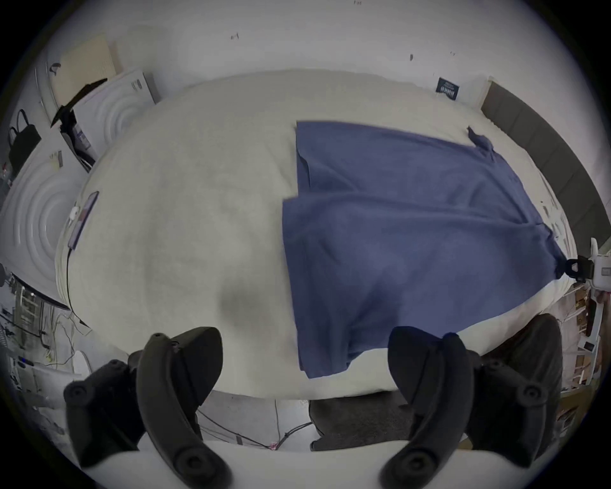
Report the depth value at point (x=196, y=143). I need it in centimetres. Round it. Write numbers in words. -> twenty-seven centimetres
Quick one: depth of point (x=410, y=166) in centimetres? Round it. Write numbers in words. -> twenty-three centimetres
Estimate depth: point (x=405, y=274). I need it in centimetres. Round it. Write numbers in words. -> seventeen centimetres
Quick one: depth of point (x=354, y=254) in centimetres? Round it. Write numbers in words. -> seventeen centimetres
